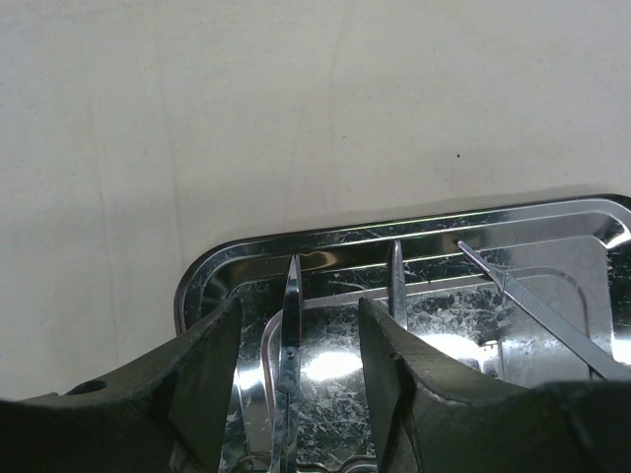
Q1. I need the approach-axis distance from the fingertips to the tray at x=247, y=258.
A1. 3.6 centimeters

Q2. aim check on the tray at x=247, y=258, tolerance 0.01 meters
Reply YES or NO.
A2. NO

